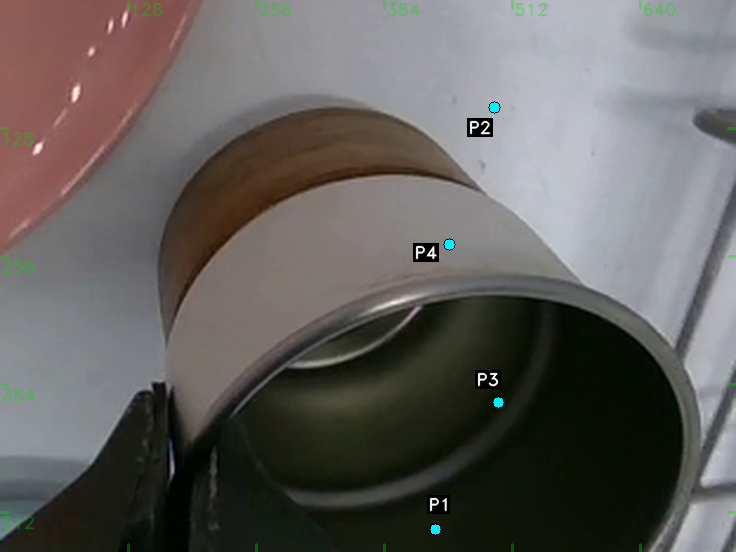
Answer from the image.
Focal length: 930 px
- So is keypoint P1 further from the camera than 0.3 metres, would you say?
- No
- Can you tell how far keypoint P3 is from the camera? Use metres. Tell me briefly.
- Close to 0.185 metres.
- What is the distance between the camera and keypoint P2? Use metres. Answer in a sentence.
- Its depth is about 0.224 metres.
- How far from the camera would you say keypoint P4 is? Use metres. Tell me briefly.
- About 0.128 metres.
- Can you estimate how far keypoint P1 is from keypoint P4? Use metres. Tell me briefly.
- About 0.070 metres, straight-line.
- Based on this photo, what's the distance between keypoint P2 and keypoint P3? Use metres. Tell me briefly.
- approx 0.075 metres
